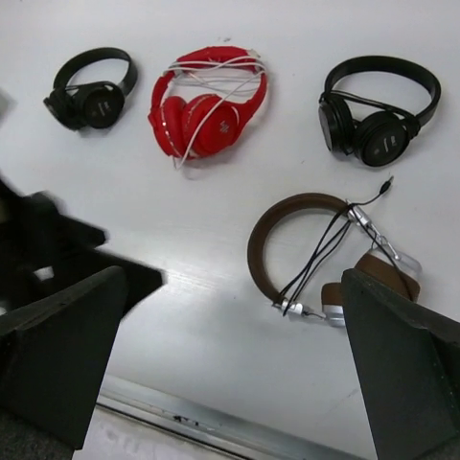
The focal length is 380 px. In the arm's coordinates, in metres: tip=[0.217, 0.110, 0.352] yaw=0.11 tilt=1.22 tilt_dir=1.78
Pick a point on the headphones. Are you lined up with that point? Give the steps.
Headphones: at (377, 139)
Spot straight below the gripper: (313, 333)
Error right in the picture ≈ 0.094 m
Error up in the picture ≈ 0.222 m
Picture right, in the arm's axes = (cos(yaw), sin(yaw)) = (cos(0.11), sin(0.11)) = (0.994, 0.110)
Picture up, in the arm's axes = (-sin(yaw), cos(yaw)) = (-0.110, 0.994)
Move = error right × picture right + error up × picture up = 0.094 × (0.994, 0.110) + 0.222 × (-0.110, 0.994) = (0.069, 0.231) m
New position = tip + move = (0.217, 0.110) + (0.069, 0.231) = (0.286, 0.341) m
Length of the move = √(0.069² + 0.231²) = 0.241 m
Lined up (within 0.02 m)? 0.241 ≥ 0.02, so no
